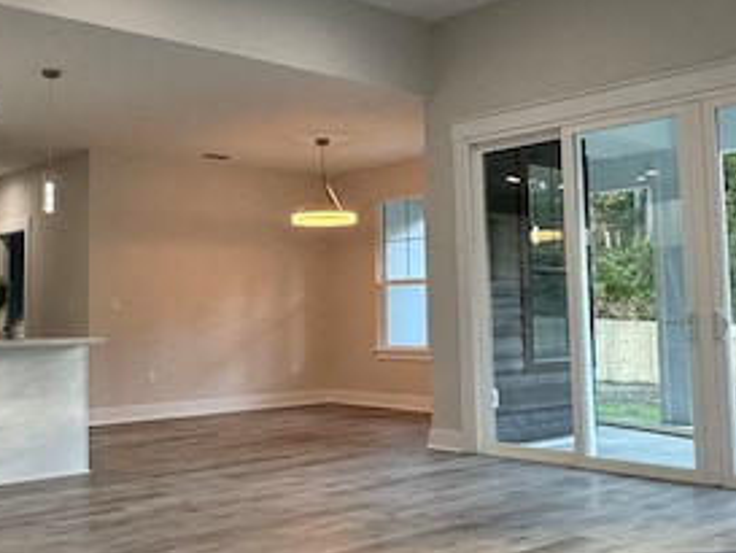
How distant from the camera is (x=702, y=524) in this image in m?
4.47

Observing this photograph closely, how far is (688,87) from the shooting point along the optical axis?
216 inches

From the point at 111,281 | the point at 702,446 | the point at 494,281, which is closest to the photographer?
the point at 702,446

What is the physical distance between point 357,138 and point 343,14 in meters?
2.40

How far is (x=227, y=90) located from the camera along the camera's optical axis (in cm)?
647

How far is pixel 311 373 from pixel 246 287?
54.5 inches

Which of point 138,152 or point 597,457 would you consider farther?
point 138,152

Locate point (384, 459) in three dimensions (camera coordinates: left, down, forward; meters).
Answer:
(-0.10, 1.28, 6.37)

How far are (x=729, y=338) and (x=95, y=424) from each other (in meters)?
5.78

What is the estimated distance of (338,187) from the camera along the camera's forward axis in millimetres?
10647

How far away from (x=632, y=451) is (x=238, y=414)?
185 inches

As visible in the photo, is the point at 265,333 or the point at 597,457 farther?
the point at 265,333

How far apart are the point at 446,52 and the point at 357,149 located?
2.50 m

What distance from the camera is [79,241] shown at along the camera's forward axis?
346 inches

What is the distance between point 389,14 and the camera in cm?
659

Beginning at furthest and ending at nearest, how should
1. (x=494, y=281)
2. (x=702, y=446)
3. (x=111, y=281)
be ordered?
(x=111, y=281) > (x=494, y=281) > (x=702, y=446)

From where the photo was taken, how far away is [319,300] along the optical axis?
1066cm

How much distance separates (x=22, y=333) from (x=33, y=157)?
6.38ft

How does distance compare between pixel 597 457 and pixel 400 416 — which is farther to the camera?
pixel 400 416

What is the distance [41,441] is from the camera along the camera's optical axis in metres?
5.70

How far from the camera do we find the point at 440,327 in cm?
682

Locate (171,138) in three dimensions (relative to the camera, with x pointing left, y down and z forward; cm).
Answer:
(190, -132, 832)

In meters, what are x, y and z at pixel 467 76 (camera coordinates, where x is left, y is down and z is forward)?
(-0.74, -1.51, 6.69)
